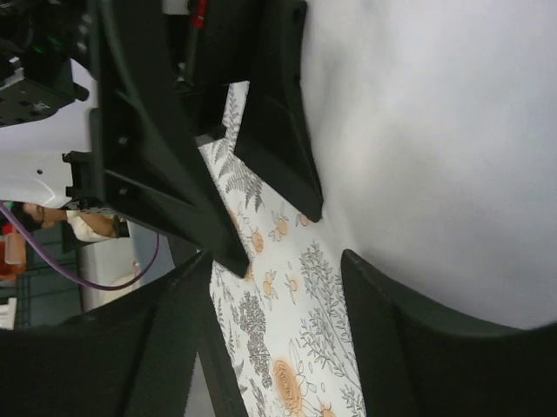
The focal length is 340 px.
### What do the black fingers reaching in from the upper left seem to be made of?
They seem to be made of black plastic.

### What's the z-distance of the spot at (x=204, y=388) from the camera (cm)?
47cm

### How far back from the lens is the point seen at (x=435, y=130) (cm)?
14cm

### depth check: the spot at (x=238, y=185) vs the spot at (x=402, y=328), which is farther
The spot at (x=238, y=185)

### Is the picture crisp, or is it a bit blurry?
A bit soft and blurry

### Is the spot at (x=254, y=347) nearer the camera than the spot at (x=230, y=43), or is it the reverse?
The spot at (x=230, y=43)

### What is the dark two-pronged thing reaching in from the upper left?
Another robot gripper

